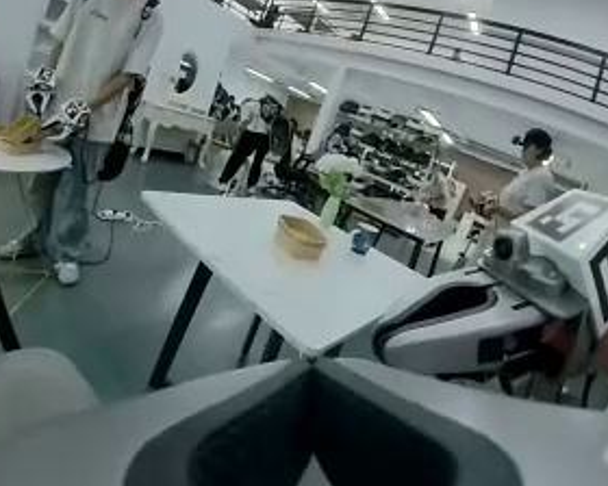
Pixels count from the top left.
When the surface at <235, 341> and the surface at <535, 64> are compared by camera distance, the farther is the surface at <535, 64>.
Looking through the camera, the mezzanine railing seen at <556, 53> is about 3.54 m away.
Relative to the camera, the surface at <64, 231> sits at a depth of 1.43 m.
